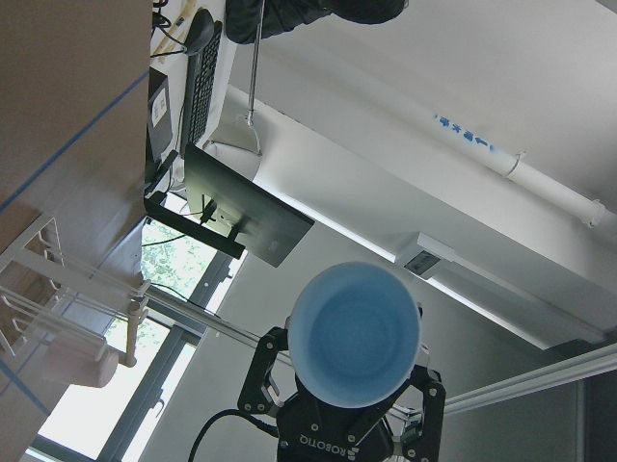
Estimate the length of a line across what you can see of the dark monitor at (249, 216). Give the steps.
Actual span: about 31.2 cm
Endpoints: (185, 176), (295, 245)
Span in the image = sqrt((295 - 185)^2 + (245 - 176)^2) = 130 px
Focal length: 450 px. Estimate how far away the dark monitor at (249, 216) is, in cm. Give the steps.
Distance from the camera = focal length * actual span / span in the image = 450 * 31.2 / 130 = 108.0 cm
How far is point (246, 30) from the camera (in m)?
1.198
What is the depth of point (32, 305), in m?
0.558
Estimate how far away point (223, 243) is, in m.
1.157
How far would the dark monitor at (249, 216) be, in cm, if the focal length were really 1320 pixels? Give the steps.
Distance from the camera = focal length * actual span / span in the image = 1320 * 31.2 / 130 = 316.8 cm
